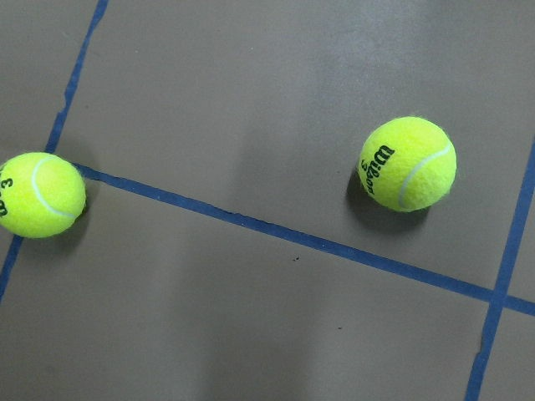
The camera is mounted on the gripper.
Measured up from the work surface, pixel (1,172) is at 6 centimetres.
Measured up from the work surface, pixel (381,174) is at 5 centimetres.
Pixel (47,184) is 5 centimetres above the work surface.
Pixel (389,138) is 6 centimetres above the work surface.
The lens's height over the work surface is 32 centimetres.
